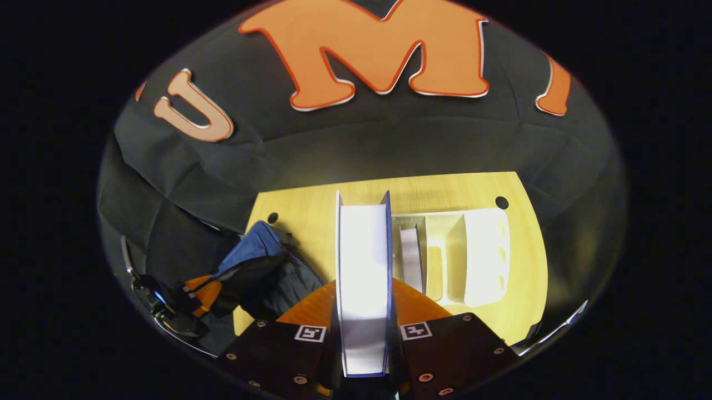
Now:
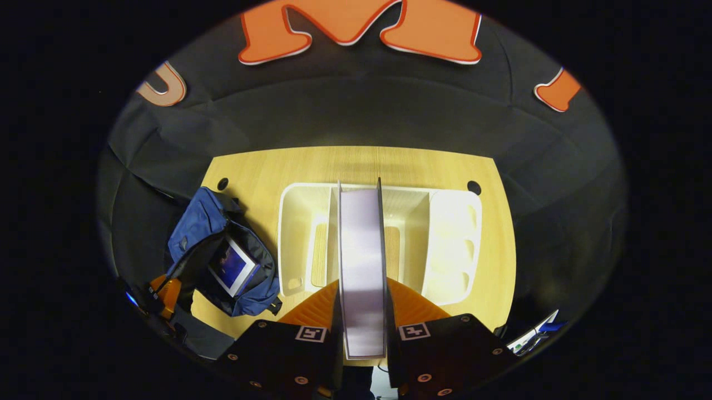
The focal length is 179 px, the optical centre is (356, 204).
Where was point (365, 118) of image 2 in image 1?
[401, 154]
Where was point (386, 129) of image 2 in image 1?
[419, 162]
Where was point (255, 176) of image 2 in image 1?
[304, 211]
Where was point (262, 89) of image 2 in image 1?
[312, 133]
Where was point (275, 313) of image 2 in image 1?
hidden
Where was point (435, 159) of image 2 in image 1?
[463, 182]
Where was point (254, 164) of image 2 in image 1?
[302, 199]
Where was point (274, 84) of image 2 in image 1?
[323, 129]
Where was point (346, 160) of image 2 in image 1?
[387, 192]
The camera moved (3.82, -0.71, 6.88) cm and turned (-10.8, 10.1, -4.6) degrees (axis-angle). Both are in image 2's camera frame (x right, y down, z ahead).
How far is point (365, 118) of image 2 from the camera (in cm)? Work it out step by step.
In image 1: (401, 154)
Lens distortion: too large to triangulate
Depth ≈ 36.4 cm
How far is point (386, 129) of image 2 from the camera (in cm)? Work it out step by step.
In image 1: (419, 162)
Lens distortion: too large to triangulate
Depth ≈ 40.9 cm
